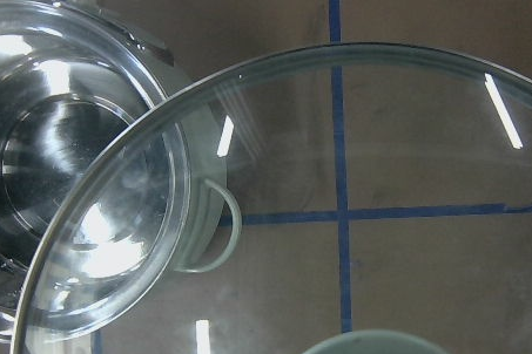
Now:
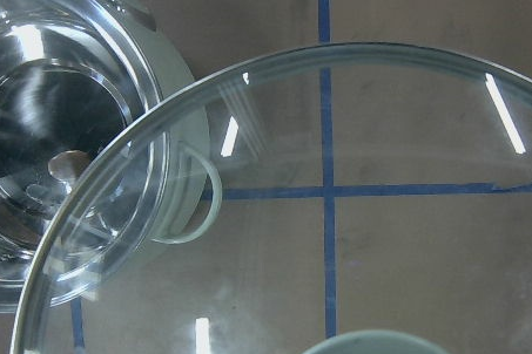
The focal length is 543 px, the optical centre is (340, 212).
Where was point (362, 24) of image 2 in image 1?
hidden
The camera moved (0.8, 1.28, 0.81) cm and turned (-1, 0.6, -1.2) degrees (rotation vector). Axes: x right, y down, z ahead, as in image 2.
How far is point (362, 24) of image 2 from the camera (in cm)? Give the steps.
Same point in image 1: hidden, so can't triangulate
Depth: about 48.5 cm
